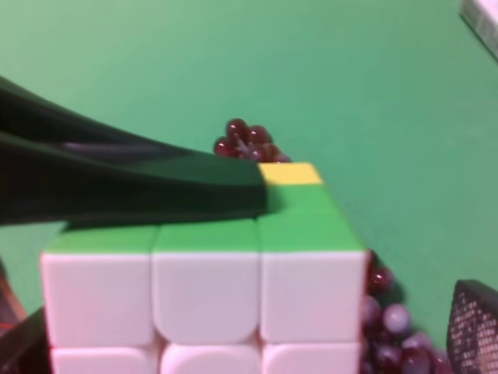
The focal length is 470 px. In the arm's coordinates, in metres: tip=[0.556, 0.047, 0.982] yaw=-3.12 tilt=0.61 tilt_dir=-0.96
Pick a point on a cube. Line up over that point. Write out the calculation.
Cube: pixel (206, 301)
Going straight down, the gripper lands at: (265, 310)
Gap right in the picture ≈ 0.002 m
Gap up in the picture ≈ 0.007 m
Picture right, in the arm's axes = (cos(yaw), sin(yaw)) = (cos(-3.12), sin(-3.12)) = (-1.000, -0.022)
Picture up, in the arm's axes = (-sin(yaw), cos(yaw)) = (0.022, -1.000)
Move = gap right × picture right + gap up × picture up = 0.002 × (-1.000, -0.022) + 0.007 × (0.022, -1.000) = (-0.002, -0.007) m
Goal = tip + move = (0.556, 0.047) + (-0.002, -0.007) = (0.554, 0.040) m
Distance to move = √((-0.002)² + (-0.007)²) = 0.007 m
Already lined up (within 0.02 m)? 0.007 < 0.02, so yes
